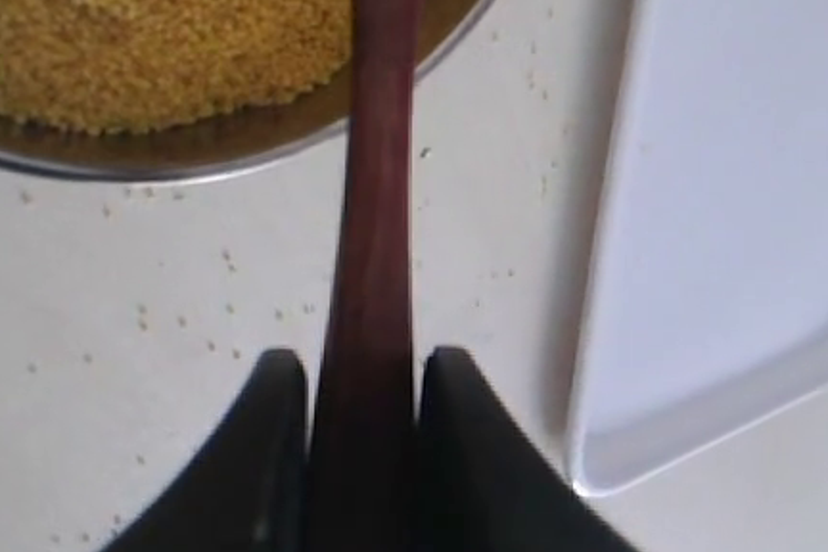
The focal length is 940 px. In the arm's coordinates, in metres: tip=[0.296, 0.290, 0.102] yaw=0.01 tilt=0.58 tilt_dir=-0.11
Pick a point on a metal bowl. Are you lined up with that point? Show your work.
Metal bowl: pixel (250, 138)
Where the gripper would land: (83, 134)
Offset right in the picture ≈ 0.009 m
Offset up in the picture ≈ 0.019 m
Picture right, in the arm's axes = (cos(yaw), sin(yaw)) = (cos(0.01), sin(0.01)) = (1.000, 0.010)
Picture up, in the arm's axes = (-sin(yaw), cos(yaw)) = (-0.010, 1.000)
Move = offset right · picture right + offset up · picture up = 0.009 · (1.000, 0.010) + 0.019 · (-0.010, 1.000) = (0.009, 0.019) m
Target = tip + move = (0.296, 0.290) + (0.009, 0.019) = (0.305, 0.309) m
Length of the move = √(0.009² + 0.019²) = 0.021 m
Lined up (within 0.02 m)? 0.021 ≥ 0.02, so no
